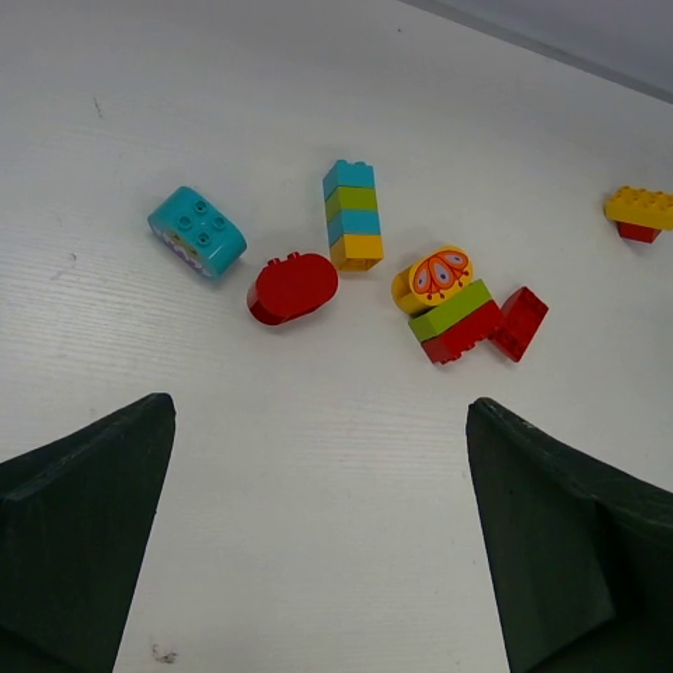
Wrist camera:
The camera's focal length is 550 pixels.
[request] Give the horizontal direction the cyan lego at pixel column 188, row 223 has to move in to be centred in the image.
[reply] right
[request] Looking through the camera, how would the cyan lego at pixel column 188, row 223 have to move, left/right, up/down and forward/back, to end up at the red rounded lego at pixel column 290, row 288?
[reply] right 6.6 centimeters, down 4.0 centimeters, forward 2.3 centimeters
